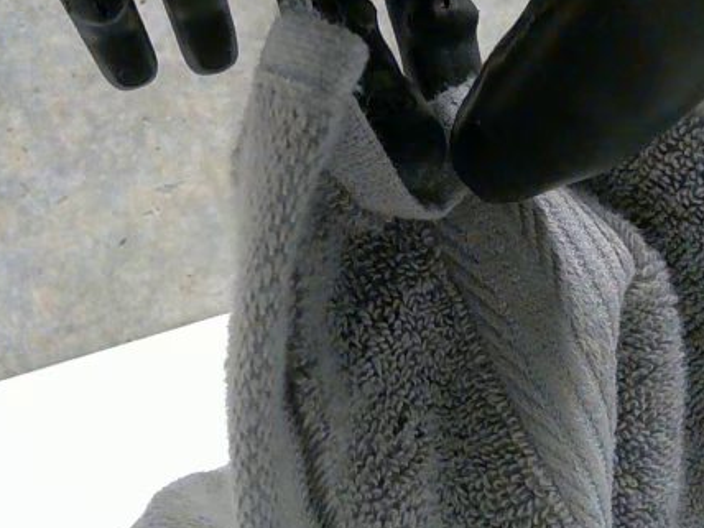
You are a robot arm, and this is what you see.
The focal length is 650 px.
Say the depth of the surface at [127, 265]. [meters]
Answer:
About 0.654 metres
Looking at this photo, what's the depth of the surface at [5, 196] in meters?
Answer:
About 0.604 metres
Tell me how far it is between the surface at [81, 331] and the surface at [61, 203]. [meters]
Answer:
About 0.125 metres
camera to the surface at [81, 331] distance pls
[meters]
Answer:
About 0.648 metres
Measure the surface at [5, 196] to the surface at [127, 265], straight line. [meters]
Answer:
About 0.121 metres
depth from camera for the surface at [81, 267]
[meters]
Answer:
About 0.639 metres
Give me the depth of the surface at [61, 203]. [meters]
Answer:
About 0.623 metres
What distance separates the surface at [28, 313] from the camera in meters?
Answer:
About 0.628 metres
